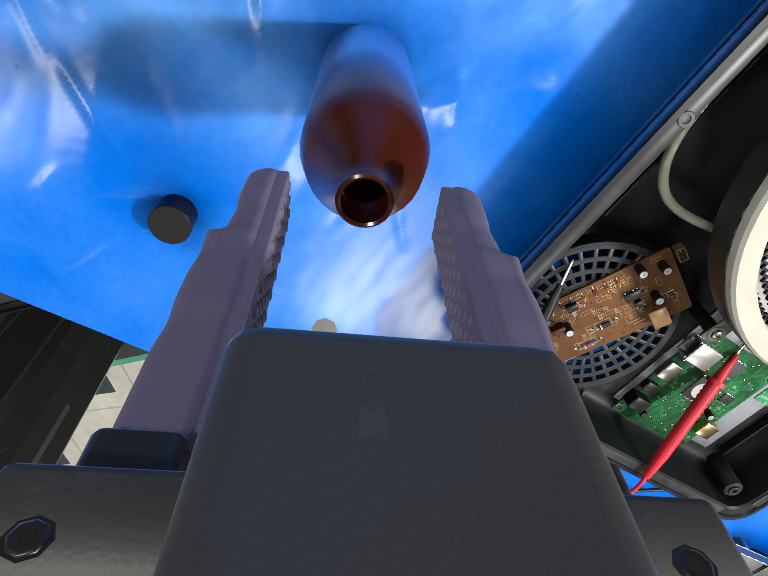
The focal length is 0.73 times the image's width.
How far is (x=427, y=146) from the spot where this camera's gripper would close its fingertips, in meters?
0.044

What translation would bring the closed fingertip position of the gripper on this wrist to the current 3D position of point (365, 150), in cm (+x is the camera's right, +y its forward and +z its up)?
(0.0, 0.9, 1.8)

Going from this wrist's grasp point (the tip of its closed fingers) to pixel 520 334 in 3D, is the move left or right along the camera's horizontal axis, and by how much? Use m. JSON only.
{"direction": "right", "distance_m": 0.032}

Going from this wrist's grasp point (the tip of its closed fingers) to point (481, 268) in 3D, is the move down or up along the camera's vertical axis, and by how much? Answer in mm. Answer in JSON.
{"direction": "down", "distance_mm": 20}

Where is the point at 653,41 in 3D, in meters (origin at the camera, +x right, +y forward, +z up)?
(0.141, 0.297, 0.129)

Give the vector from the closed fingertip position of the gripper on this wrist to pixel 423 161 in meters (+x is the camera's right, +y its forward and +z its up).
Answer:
(0.019, 0.023, 0.018)

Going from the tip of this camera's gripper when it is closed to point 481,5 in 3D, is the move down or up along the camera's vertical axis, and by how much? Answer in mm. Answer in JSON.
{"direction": "up", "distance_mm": 117}

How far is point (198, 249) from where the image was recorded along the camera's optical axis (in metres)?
0.359

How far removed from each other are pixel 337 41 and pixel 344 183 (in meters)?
0.138

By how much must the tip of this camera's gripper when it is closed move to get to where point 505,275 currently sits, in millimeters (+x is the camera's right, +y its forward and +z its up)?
(33, -42, -22)

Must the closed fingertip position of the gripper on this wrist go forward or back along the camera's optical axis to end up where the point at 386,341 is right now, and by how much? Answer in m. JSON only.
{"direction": "back", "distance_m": 0.116}

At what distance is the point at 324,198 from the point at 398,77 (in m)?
0.059

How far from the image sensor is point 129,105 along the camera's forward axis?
30.9cm

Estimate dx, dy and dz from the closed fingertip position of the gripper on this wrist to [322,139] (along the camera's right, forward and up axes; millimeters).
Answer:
(-14, 15, 23)

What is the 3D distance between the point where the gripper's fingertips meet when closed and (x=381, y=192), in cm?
5.9

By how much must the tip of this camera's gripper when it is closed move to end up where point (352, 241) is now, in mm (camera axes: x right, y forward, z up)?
(-14, 193, 5)

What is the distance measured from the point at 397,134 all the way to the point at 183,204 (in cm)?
19.5

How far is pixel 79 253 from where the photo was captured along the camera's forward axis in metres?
0.360

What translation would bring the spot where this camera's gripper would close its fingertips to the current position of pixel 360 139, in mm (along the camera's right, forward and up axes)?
(-1, 10, 22)

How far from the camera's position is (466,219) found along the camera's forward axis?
146 mm
